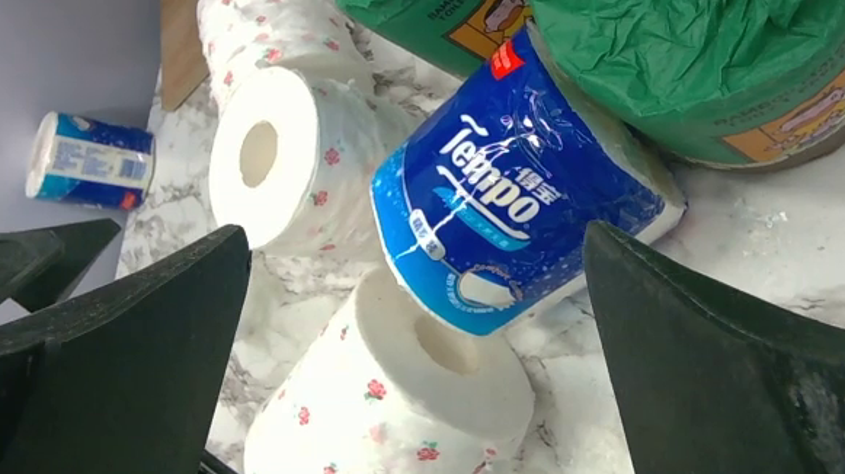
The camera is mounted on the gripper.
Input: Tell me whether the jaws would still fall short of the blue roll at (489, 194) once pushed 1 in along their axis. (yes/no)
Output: yes
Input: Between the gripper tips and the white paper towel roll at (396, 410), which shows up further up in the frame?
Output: the gripper tips
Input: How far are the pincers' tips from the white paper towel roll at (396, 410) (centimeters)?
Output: about 12.9 cm
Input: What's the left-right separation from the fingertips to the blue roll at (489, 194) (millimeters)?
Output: right: 28 mm
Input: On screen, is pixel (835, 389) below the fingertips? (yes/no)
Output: yes
